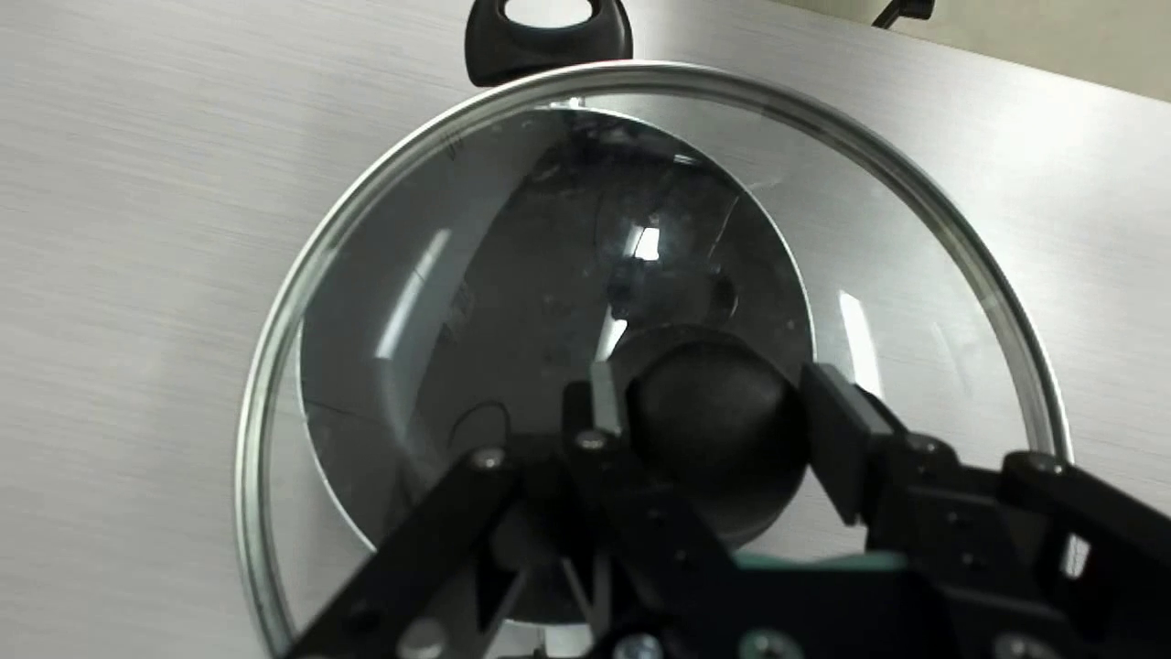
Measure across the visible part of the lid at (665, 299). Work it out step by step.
Actual size ≈ 22.6 cm
Edge pixels: (244, 403), (968, 225)
Size in the image = sqrt((968 - 244)^2 + (403 - 225)^2) = 746 px
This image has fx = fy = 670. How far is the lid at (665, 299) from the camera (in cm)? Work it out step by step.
Distance = focal length * actual size / size in the image = 670 * 22.6 / 746 = 20.3 cm
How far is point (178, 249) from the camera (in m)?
0.410
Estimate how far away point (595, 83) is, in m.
0.225
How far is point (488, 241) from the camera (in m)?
0.222
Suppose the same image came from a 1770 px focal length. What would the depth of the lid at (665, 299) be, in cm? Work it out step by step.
Distance = focal length * actual size / size in the image = 1770 * 22.6 / 746 = 53.6 cm
